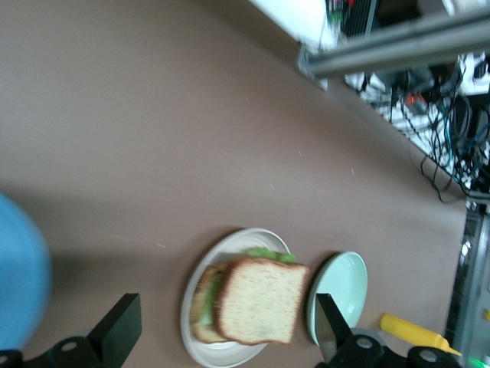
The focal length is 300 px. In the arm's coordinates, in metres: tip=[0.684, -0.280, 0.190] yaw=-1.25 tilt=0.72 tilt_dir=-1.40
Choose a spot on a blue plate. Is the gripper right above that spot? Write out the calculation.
Blue plate: pixel (24, 256)
Going straight down, the gripper lands at: (112, 220)
Offset right in the image ≈ -0.079 m
Offset up in the image ≈ -0.011 m
Image right, in the arm's axes = (cos(yaw), sin(yaw)) = (cos(-1.25), sin(-1.25)) = (0.315, -0.949)
Image up, in the arm's axes = (-sin(yaw), cos(yaw)) = (0.949, 0.315)
Move = offset right * image right + offset up * image up = -0.079 * (0.315, -0.949) + (-0.011) * (0.949, 0.315) = (-0.035, 0.072) m
New position = tip + move = (0.684, -0.280) + (-0.035, 0.072) = (0.649, -0.208) m
Length of the move = sqrt((-0.035)^2 + 0.072^2) = 0.080 m
Lined up (within 0.02 m)? 0.080 >= 0.02, so no
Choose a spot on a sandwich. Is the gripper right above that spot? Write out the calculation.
Sandwich: pixel (247, 297)
Going straight down, the gripper lands at: (112, 220)
Offset right in the image ≈ 0.131 m
Offset up in the image ≈ -0.113 m
Image right, in the arm's axes = (cos(yaw), sin(yaw)) = (cos(-1.25), sin(-1.25)) = (0.315, -0.949)
Image up, in the arm's axes = (-sin(yaw), cos(yaw)) = (0.949, 0.315)
Move = offset right * image right + offset up * image up = 0.131 * (0.315, -0.949) + (-0.113) * (0.949, 0.315) = (-0.066, -0.160) m
New position = tip + move = (0.684, -0.280) + (-0.066, -0.160) = (0.618, -0.440) m
Length of the move = sqrt((-0.066)^2 + (-0.160)^2) = 0.173 m
Lined up (within 0.02 m)? 0.173 >= 0.02, so no
